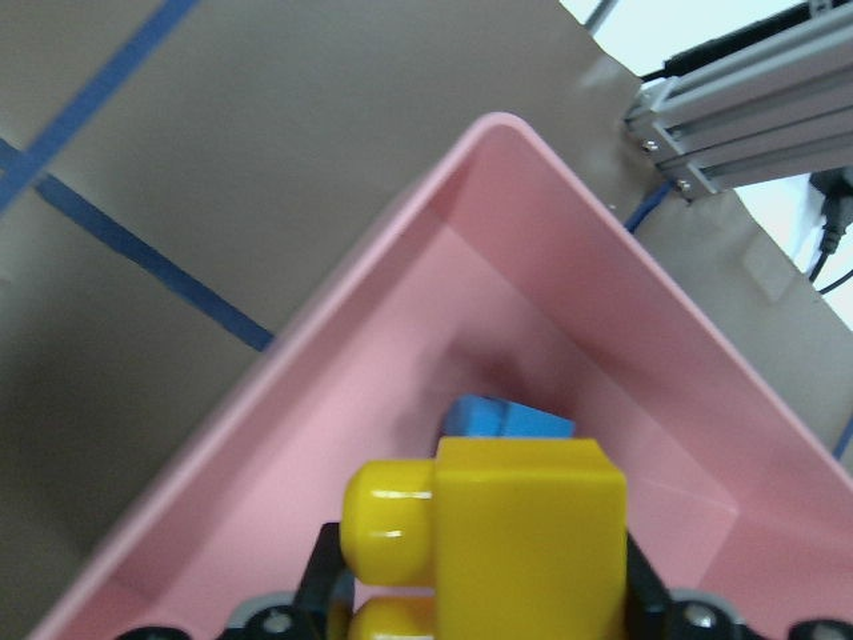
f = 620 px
Aligning the fingers with the box at 496,283, as seen in the wrist camera, takes a vertical move of 60 mm up.
Aligning the TCP with the box at 496,283 requires a shift to the right.
The box at 496,283 appears at a camera distance of 311 mm.
